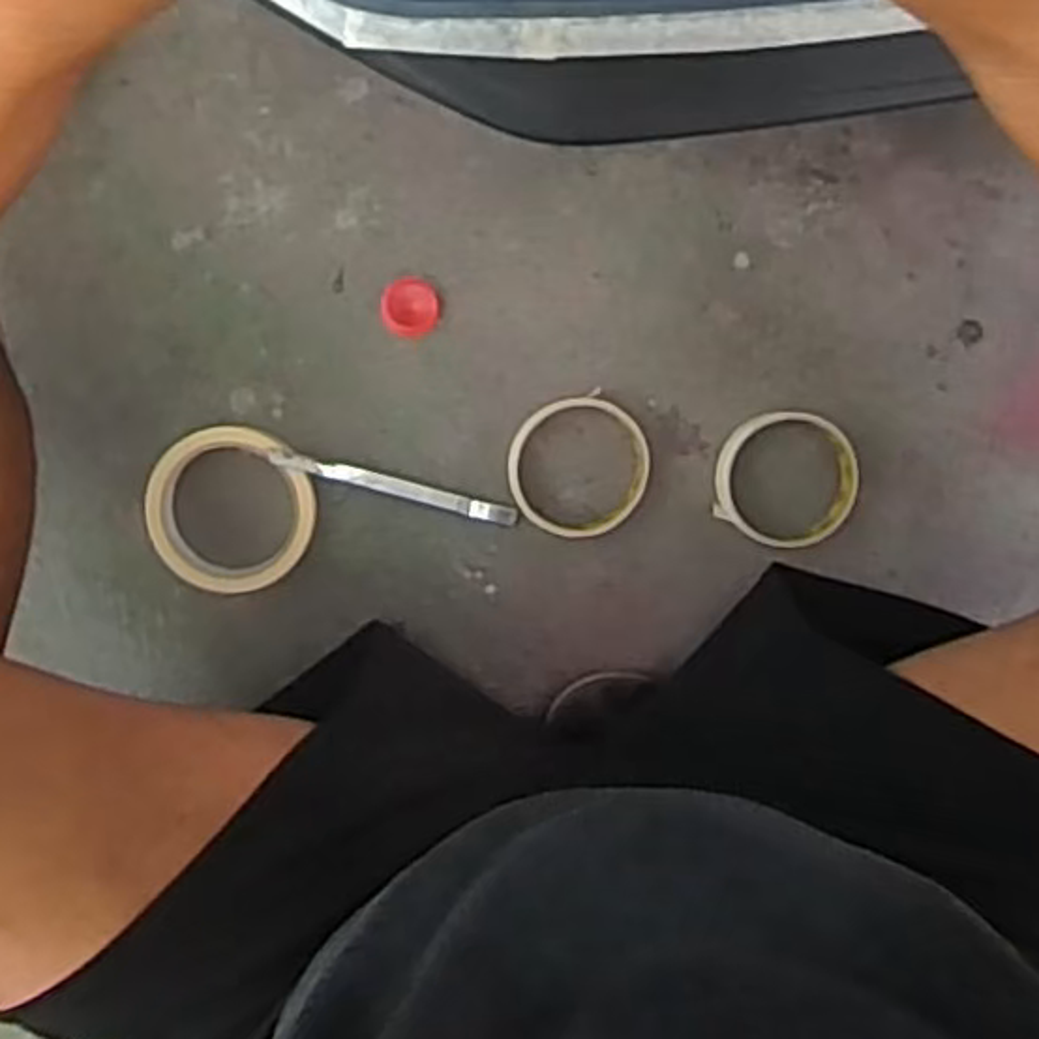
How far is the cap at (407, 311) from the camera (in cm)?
67.7
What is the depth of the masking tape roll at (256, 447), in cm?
67.6
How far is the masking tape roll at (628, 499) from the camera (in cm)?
68.7
